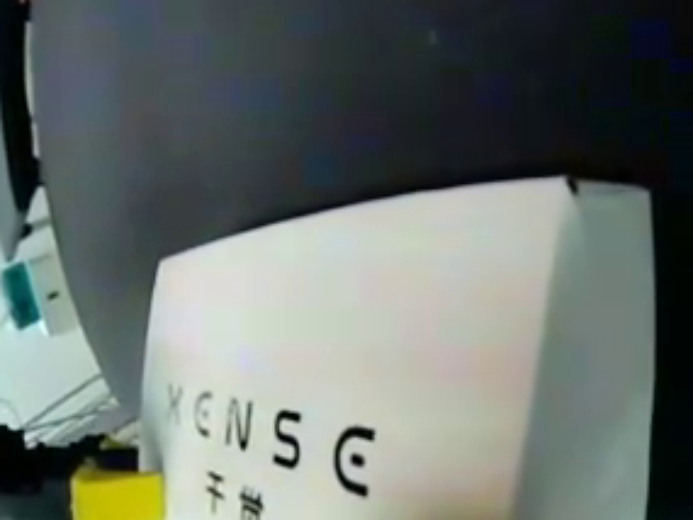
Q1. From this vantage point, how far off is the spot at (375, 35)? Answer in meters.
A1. 0.16 m.

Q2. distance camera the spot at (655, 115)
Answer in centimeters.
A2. 10 cm.

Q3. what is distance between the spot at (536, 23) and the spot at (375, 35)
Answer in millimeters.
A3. 57 mm.

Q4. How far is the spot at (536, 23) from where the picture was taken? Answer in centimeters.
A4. 12 cm.

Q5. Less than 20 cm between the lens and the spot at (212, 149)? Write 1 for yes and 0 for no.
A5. 0

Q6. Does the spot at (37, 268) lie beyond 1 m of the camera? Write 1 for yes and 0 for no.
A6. 1

